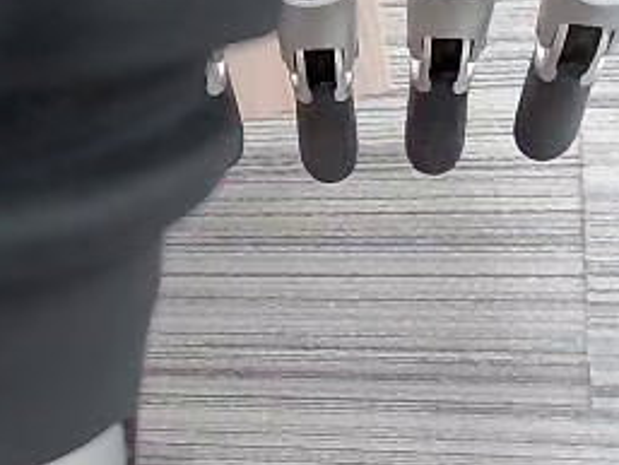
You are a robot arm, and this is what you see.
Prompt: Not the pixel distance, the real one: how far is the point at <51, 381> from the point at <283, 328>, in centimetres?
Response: about 53.5 cm

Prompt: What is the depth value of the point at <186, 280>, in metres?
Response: about 0.627 m

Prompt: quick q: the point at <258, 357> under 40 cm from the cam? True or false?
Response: false

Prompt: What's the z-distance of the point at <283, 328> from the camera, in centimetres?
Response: about 59.5 cm

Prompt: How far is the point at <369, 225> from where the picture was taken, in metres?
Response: about 0.633 m

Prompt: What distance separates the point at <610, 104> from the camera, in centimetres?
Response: about 66.7 cm

